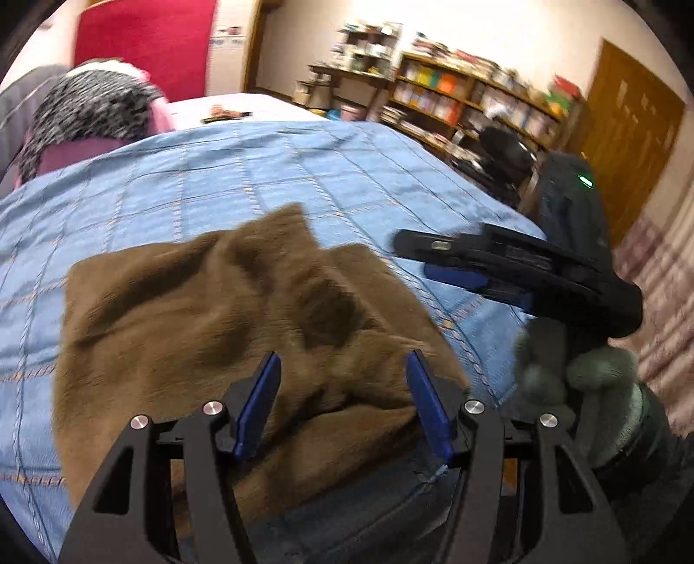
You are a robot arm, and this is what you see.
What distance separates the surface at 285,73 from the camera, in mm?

It's roughly 3477 mm from the lens.

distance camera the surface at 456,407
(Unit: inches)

Estimated at 3.0 in.

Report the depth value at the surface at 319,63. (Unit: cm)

Roughly 254.1 cm from the viewpoint.

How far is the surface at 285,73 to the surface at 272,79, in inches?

Around 22.5 in.

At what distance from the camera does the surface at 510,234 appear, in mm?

It's about 108 mm away.

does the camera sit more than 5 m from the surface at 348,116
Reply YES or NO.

NO

